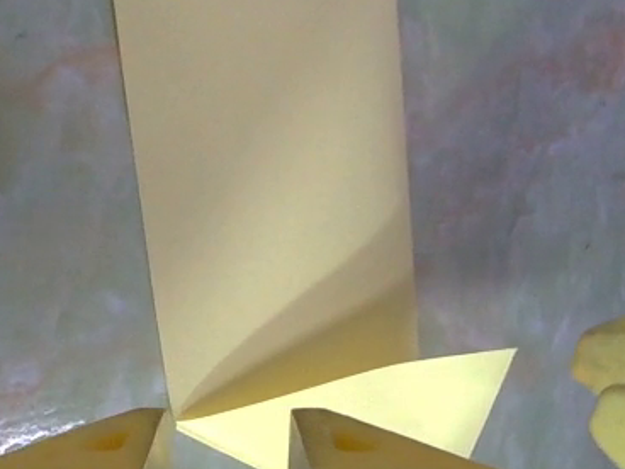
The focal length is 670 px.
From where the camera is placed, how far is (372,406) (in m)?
0.22

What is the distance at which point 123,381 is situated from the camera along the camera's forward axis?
0.14 meters

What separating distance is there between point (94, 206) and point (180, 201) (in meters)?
0.02

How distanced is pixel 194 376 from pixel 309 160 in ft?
0.21

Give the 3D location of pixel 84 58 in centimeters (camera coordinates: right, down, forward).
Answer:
(-4.6, -3.5, 12.7)

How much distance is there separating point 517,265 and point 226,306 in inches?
6.55

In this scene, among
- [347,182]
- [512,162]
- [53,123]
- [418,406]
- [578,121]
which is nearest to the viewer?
[53,123]

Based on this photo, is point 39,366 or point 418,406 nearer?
point 39,366

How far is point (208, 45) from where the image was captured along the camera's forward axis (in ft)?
0.50

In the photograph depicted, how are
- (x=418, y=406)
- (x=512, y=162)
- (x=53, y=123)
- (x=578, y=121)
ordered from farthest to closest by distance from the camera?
1. (x=578, y=121)
2. (x=512, y=162)
3. (x=418, y=406)
4. (x=53, y=123)

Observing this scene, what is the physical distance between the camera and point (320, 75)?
18.3 centimetres

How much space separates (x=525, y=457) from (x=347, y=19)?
0.738 feet

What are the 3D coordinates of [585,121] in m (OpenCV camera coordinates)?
(0.130, -0.055, 0.339)

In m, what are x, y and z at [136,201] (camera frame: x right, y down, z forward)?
(-0.038, -0.007, 0.141)

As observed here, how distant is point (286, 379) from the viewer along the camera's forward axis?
0.609 feet

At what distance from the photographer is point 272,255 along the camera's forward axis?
0.577 feet

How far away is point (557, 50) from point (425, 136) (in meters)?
0.12

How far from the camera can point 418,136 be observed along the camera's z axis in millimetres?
225

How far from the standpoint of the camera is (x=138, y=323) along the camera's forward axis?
0.475ft

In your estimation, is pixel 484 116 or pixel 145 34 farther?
pixel 484 116

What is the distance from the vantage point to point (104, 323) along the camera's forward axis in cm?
13.8

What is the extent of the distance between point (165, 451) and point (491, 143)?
0.20 metres

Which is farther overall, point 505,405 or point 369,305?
point 505,405
